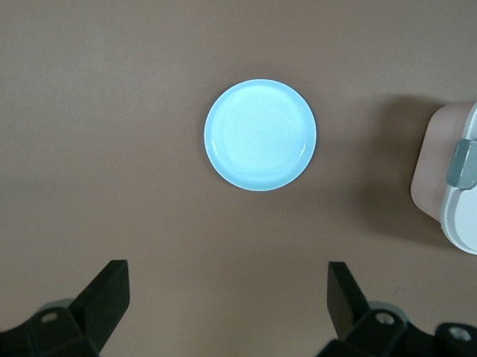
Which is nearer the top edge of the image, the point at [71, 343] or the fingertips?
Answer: The fingertips
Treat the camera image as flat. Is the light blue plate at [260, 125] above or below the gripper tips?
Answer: Above
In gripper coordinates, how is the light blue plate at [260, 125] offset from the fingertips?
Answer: 29 mm to the right, 73 mm up, 414 mm forward
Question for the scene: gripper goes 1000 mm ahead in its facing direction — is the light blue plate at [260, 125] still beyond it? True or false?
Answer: False
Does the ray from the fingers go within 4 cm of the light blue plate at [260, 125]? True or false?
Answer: False
